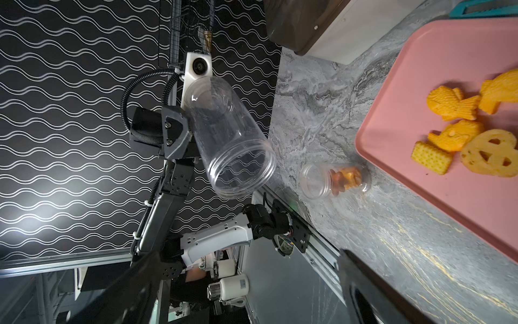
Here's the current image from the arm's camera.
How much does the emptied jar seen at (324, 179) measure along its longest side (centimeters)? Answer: Around 14.8 centimeters long.
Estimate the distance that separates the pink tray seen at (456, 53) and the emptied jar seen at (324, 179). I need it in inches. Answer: Estimated: 9.7 inches.
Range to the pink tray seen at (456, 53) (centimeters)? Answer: Approximately 25.7 centimeters.
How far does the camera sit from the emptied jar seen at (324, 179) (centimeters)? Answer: Its depth is about 32.0 centimeters.
